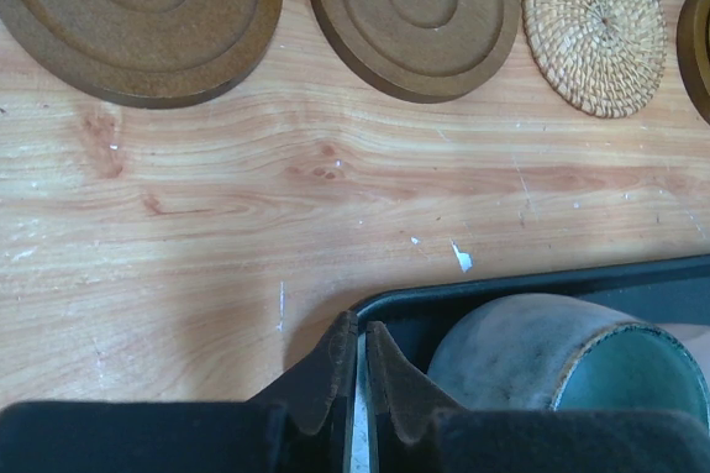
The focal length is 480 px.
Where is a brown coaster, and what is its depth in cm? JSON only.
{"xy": [145, 38], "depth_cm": 18.3}
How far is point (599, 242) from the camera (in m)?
0.274
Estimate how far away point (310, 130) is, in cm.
21.6
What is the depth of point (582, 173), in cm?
27.1
